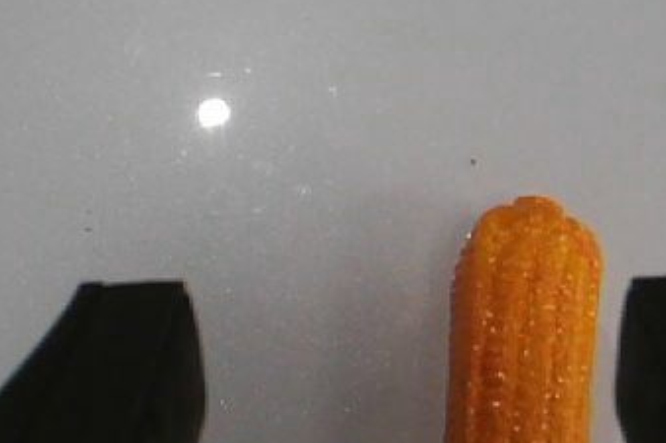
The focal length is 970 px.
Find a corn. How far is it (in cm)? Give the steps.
Position in the image: (531, 266)
Edges: (449, 388), (587, 397)
Apparent size = √((587 − 449)² + (397 − 388)²) = 138 px
True size ≈ 4.0 cm
Distance from the camera = focal length × true size ÷ apparent size = 970 × 4.0 ÷ 138 = 28.1 cm
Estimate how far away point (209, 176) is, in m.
0.360
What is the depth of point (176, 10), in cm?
40.0
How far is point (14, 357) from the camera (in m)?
0.322
